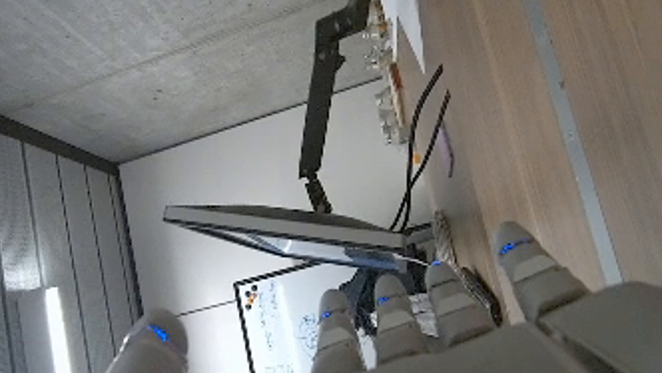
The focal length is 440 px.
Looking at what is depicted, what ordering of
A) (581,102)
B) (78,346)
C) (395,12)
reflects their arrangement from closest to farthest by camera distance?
1. (581,102)
2. (395,12)
3. (78,346)

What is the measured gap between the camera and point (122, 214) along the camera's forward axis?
2498mm

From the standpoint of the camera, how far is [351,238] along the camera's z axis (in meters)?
0.62

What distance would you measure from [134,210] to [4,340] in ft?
3.61

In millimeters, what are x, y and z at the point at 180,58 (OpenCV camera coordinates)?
(-609, -459, 1820)

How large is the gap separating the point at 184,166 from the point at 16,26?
1212mm

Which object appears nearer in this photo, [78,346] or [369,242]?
[369,242]

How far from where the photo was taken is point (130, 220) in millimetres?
2538

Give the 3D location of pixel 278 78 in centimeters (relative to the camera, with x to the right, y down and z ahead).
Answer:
(-26.1, -46.3, 219.5)

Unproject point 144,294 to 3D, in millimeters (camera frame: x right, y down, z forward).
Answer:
(-1076, 573, 2441)

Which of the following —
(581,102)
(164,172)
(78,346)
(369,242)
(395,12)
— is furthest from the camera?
(164,172)

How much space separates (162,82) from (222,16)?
1.521 feet

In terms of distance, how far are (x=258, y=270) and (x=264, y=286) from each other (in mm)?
310

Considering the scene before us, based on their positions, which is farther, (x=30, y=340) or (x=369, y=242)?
(x=30, y=340)

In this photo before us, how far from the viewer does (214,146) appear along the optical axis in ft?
8.41

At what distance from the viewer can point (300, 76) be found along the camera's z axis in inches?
88.06

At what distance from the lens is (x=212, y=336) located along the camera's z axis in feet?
7.66

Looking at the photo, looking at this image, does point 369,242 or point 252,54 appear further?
point 252,54

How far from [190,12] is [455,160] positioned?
1.20 metres

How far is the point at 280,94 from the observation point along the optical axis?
2360 millimetres

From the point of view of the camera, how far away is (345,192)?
233.4 centimetres

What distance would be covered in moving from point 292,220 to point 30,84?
1.57m

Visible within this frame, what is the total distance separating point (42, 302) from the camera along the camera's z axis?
162.3cm
